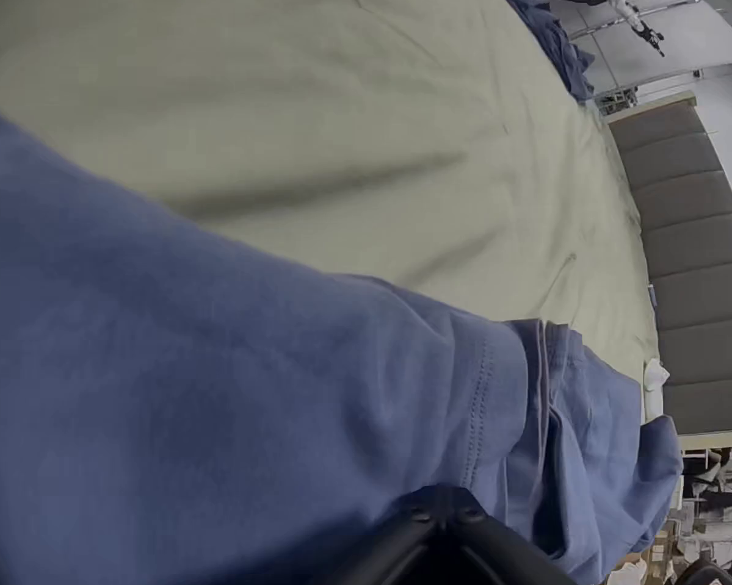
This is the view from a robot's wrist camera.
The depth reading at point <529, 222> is 21 cm.
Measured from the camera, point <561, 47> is 49 cm away.
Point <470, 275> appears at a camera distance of 15 cm.
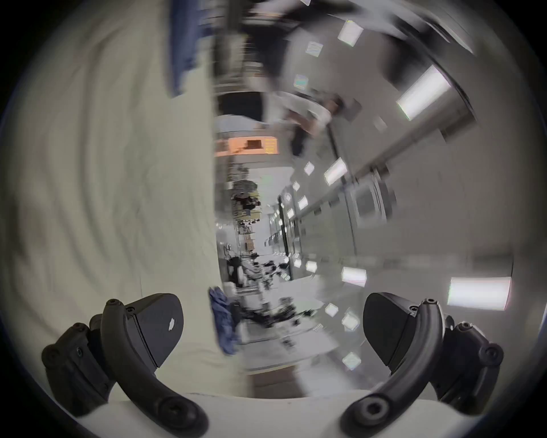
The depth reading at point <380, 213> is 290 cm.
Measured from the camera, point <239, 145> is 701 cm away.
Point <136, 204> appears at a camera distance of 22 cm.
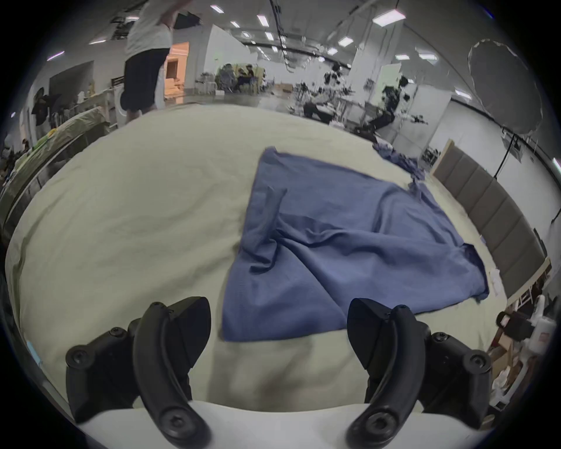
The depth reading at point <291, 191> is 24 cm.
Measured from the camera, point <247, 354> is 10 cm away.
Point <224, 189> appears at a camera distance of 22 cm.
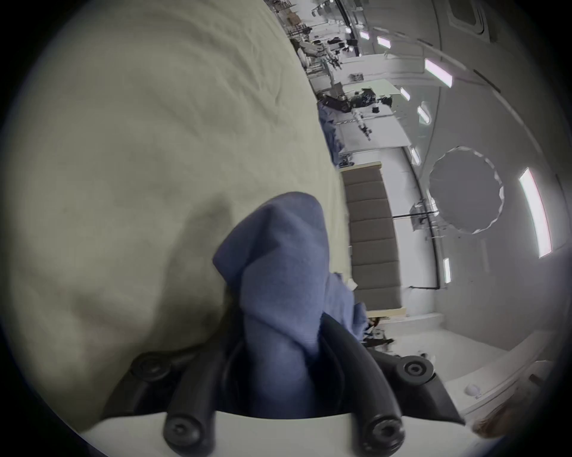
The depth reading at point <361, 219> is 115 cm.
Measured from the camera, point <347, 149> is 265 cm away.
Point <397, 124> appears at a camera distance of 238 cm.
